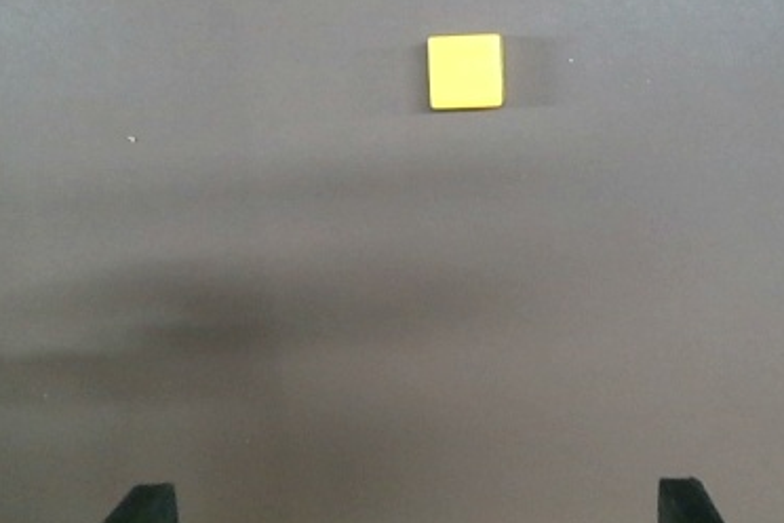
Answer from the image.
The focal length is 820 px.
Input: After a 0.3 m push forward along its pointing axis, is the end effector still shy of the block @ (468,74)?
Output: Yes
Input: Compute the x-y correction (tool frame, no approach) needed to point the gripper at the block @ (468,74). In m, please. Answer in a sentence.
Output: You point straight at the block @ (468,74) after moving 0.012 m to the right and 0.098 m up.
